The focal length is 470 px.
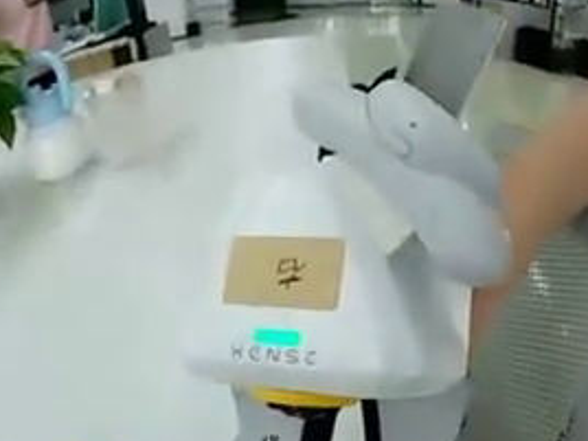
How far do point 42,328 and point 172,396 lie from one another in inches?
6.81

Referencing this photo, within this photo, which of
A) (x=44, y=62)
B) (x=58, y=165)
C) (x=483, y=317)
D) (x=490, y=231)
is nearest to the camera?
(x=490, y=231)

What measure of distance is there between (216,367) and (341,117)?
0.189 feet

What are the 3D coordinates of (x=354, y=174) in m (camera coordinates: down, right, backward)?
(-0.010, 0.012, -0.095)

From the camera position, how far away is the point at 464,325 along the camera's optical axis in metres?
0.110

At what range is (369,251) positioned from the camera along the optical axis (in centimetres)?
8.9

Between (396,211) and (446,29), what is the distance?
1.116 m

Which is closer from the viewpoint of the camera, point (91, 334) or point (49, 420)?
point (49, 420)

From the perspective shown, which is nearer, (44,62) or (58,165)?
(44,62)

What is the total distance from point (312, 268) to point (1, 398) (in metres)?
0.354

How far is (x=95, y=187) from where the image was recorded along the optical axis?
62.3 centimetres

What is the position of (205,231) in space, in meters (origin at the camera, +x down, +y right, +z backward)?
(0.009, -0.091, -0.474)

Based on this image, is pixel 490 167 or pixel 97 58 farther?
pixel 97 58

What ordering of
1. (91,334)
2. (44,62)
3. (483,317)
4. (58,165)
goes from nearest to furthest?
(483,317) → (91,334) → (44,62) → (58,165)

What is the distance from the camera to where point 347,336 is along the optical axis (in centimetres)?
8.5

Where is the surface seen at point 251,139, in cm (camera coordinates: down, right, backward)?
(-12.2, -6.3, -68.1)

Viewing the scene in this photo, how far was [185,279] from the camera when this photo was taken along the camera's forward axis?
40.8cm

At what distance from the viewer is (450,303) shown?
10.5cm

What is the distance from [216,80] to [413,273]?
3.480 feet

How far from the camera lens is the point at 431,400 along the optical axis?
135 millimetres

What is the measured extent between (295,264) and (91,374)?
29.7 cm

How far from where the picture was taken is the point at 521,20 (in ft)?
11.261

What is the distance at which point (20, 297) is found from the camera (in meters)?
0.427
